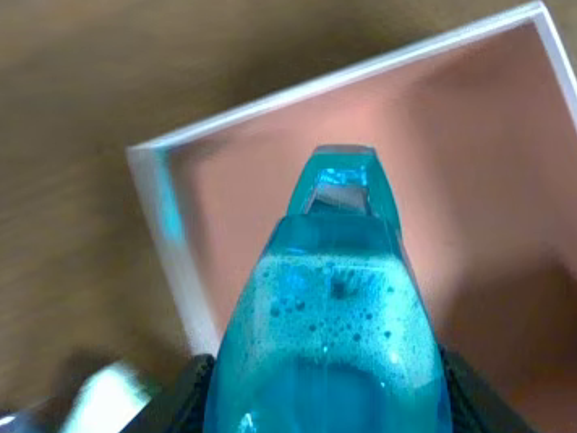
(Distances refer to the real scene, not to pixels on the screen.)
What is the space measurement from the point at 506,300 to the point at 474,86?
13.1 cm

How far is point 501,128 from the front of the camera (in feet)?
1.012

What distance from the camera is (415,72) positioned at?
0.274 meters

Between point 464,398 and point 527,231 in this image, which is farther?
point 527,231

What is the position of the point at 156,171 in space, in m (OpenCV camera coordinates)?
(-0.062, -0.022, 0.254)

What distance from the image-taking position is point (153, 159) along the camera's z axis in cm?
25.3

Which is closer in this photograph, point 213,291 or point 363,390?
point 363,390

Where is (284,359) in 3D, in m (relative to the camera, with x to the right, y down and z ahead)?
(0.000, 0.020, 0.075)

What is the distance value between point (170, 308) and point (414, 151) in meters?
0.181

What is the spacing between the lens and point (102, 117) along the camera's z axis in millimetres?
349

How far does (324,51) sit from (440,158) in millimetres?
99

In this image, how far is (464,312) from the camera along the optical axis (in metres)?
0.312

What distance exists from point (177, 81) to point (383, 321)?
29.6 centimetres

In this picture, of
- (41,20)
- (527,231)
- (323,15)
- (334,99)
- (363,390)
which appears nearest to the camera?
(363,390)

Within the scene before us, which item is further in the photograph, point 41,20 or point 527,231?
point 41,20

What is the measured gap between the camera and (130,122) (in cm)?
34.6

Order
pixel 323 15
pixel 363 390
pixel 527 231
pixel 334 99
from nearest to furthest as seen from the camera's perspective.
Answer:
pixel 363 390
pixel 334 99
pixel 527 231
pixel 323 15

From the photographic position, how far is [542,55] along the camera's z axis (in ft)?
0.771

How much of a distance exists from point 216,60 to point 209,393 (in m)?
0.287

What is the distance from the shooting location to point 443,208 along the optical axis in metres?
0.315

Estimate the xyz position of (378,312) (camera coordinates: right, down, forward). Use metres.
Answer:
(0.013, 0.014, 0.078)

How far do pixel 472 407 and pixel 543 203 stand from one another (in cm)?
26.6

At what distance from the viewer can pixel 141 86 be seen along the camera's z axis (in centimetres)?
34.5
